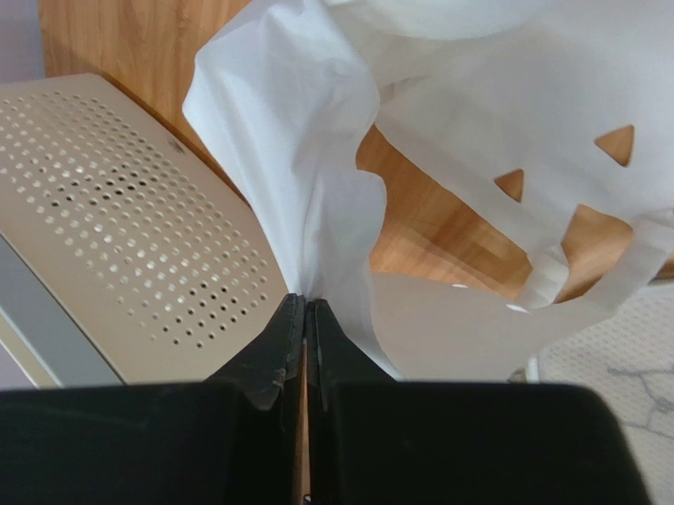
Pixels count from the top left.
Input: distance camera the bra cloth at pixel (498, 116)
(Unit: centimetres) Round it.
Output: 24
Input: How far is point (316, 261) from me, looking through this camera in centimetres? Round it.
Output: 14
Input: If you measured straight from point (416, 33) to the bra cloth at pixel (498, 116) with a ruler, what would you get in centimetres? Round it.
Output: 6
